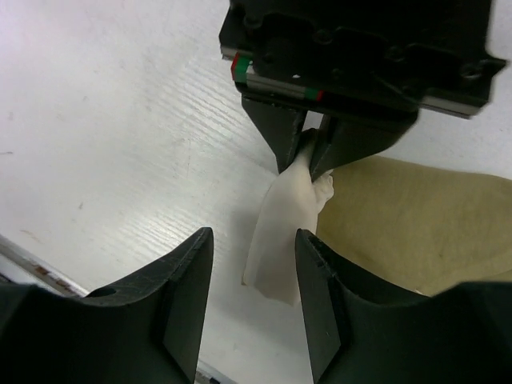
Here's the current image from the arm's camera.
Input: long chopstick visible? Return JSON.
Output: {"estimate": false}
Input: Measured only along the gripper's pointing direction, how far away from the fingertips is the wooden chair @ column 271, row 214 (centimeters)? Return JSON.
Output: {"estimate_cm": null}
